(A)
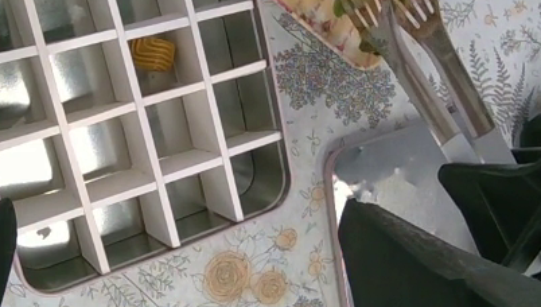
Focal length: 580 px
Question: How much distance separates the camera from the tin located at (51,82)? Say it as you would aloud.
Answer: Thirty-one centimetres

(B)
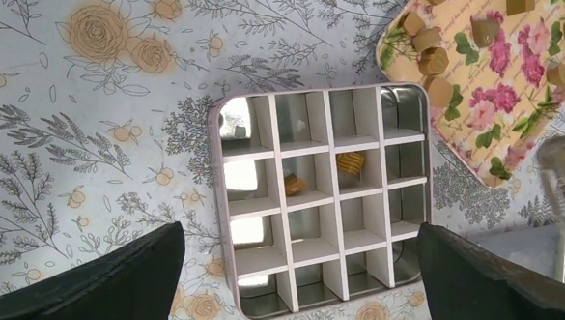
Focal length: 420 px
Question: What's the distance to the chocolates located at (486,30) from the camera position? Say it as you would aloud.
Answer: Forty-one centimetres

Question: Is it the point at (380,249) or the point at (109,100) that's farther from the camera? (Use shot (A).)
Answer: The point at (109,100)

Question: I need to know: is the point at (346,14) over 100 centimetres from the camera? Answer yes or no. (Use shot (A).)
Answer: No

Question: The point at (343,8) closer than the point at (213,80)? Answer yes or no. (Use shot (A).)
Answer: No

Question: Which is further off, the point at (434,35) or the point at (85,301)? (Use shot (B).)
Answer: The point at (434,35)

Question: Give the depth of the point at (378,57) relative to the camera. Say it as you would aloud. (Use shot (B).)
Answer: Thirty-eight centimetres

